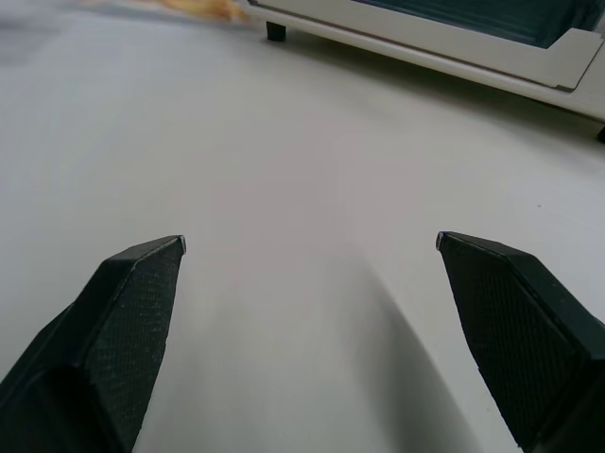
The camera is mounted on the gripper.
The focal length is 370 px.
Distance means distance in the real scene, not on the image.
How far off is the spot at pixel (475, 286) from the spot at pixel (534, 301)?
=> 0.8 in
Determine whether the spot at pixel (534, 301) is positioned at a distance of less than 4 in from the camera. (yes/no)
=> yes
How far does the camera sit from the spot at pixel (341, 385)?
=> 4.1 in
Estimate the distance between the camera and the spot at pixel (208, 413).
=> 3.7 in
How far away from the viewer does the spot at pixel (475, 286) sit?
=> 3.3 in
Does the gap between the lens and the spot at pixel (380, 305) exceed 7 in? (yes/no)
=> no
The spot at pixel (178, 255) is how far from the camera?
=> 3.8 in
